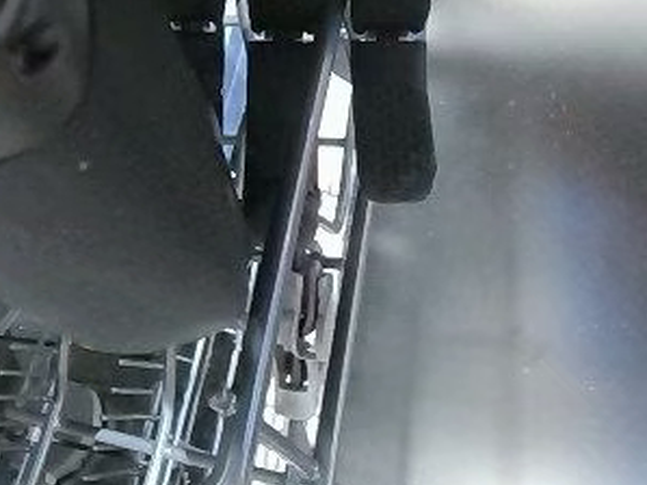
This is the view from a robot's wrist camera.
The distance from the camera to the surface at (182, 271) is 8 centimetres.
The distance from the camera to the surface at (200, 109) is 7 centimetres.
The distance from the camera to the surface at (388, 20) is 13 centimetres.
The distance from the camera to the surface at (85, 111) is 5 centimetres.
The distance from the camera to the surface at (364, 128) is 14 centimetres.
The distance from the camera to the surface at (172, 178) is 7 centimetres.
